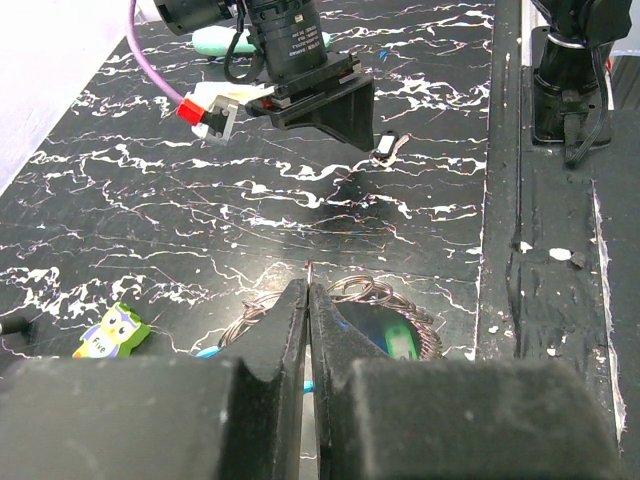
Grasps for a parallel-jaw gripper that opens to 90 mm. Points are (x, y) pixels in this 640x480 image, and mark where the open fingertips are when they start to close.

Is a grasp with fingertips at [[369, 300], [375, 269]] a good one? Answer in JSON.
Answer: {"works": true}

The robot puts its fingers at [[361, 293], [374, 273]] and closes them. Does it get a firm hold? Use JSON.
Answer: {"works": true}

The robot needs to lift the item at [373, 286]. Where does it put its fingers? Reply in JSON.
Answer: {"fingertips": [[368, 301], [384, 273]]}

